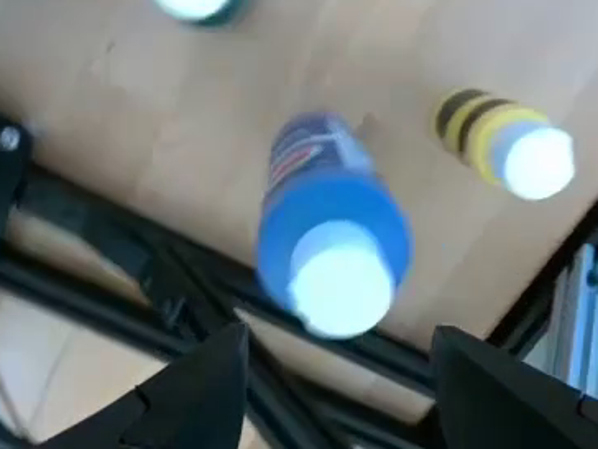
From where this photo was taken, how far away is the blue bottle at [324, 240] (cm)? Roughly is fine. Approximately 15 cm.
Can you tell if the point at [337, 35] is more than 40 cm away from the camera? No.
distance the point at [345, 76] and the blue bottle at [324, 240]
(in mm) Approximately 154 mm.
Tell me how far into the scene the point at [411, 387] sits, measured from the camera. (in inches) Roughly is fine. Approximately 13 in.
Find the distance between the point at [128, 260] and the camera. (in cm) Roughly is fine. Approximately 27 cm.
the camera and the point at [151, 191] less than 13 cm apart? No.
